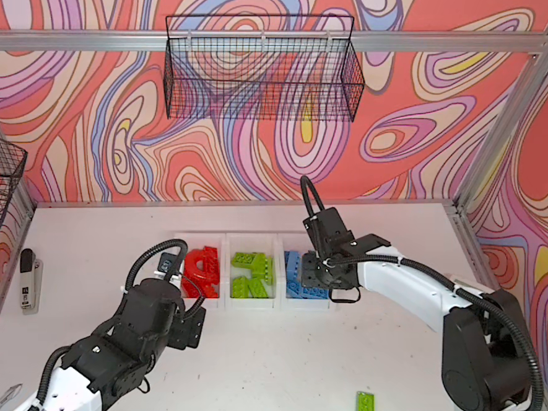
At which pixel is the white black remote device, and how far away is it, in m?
(31, 268), 1.040 m
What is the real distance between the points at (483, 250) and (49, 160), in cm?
116.3
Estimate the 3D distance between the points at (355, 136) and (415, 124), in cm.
14.3
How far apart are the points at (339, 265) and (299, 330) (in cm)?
33.1
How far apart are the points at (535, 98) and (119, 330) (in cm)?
102.0
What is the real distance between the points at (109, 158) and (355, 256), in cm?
74.2
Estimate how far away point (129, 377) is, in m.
0.549
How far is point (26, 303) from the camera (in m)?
0.996
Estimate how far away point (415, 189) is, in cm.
127.5
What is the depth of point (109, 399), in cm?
54.7
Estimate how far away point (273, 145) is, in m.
1.158
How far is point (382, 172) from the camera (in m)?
1.222
